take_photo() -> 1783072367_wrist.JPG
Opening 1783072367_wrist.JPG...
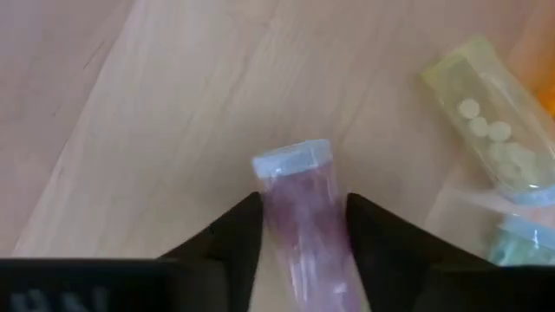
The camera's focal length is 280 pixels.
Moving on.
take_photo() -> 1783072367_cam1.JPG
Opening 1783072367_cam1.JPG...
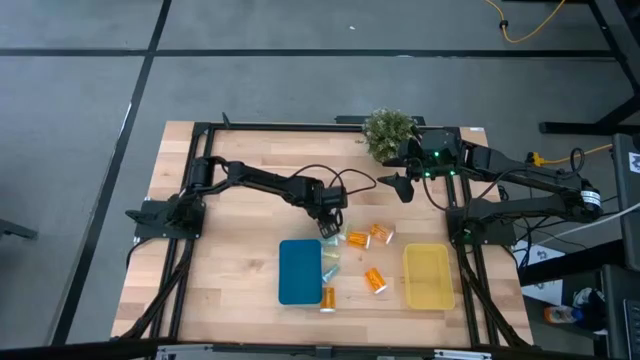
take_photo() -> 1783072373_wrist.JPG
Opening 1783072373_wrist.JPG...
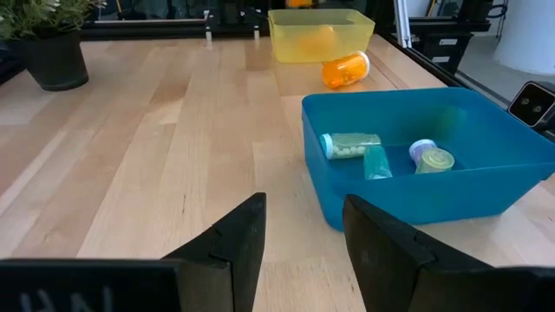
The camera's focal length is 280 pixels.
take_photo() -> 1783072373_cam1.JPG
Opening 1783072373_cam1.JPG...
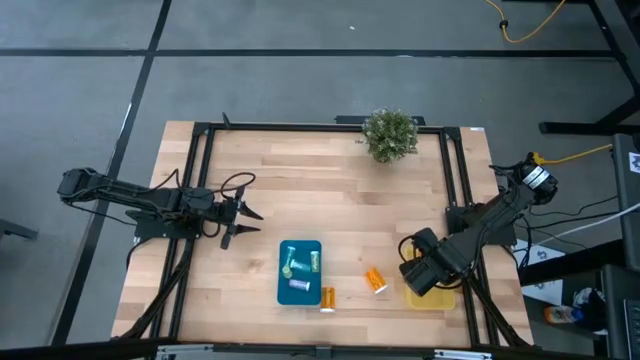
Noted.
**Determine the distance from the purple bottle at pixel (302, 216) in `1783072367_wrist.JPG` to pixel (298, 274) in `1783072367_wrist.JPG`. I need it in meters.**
Approx. 0.022 m

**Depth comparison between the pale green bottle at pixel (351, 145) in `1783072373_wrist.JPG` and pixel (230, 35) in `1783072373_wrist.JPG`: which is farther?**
Pixel (230, 35) in `1783072373_wrist.JPG`

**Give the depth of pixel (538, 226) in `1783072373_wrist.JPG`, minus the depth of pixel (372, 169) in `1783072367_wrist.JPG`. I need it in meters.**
0.134 m

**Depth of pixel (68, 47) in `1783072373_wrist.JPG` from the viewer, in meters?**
Approx. 0.396 m

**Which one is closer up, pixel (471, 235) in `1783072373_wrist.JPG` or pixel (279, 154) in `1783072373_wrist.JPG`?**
Pixel (471, 235) in `1783072373_wrist.JPG`

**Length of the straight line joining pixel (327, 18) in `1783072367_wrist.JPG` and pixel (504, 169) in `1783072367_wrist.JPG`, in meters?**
Approx. 0.087 m

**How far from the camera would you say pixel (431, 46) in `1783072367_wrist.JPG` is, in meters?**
Approx. 0.107 m

